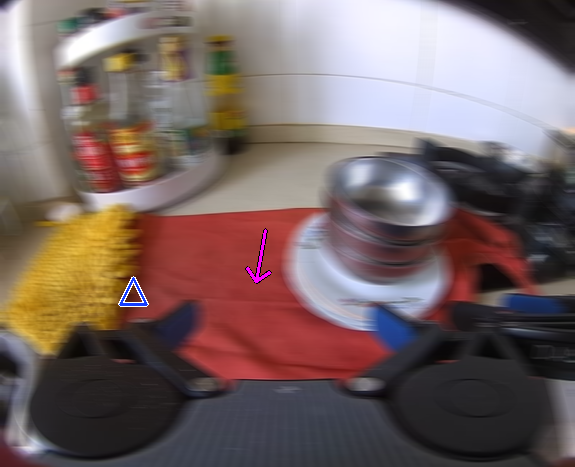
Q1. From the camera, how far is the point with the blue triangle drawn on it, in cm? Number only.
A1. 28.4

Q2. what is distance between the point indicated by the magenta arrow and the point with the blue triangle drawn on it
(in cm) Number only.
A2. 15.2

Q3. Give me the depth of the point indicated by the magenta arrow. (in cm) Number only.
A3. 29.7

